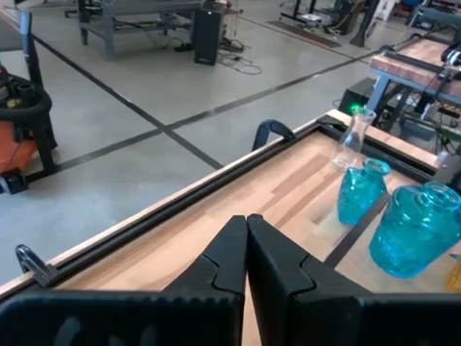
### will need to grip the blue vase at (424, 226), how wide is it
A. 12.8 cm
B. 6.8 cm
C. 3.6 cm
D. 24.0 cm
B

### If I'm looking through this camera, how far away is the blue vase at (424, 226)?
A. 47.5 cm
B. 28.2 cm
B

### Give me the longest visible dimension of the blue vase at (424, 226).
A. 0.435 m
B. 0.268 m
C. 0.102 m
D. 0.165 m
C

